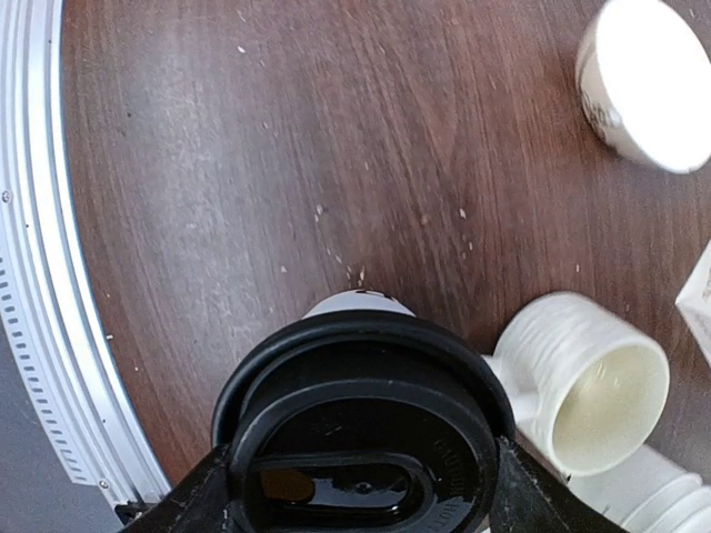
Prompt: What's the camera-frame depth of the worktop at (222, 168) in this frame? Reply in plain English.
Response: 22.5cm.

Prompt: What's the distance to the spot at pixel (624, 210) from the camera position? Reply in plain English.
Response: Roughly 23.5cm.

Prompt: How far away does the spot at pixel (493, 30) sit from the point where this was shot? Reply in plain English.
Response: The camera is 21.5cm from the spot at pixel (493, 30).

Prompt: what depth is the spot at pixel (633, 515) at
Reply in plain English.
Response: Roughly 15.2cm from the viewpoint.

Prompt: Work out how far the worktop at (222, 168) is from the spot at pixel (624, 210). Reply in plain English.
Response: About 28.9cm, straight-line.

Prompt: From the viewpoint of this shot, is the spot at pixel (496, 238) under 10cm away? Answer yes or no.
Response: no

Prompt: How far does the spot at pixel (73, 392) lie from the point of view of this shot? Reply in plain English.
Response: Close to 24.6cm.

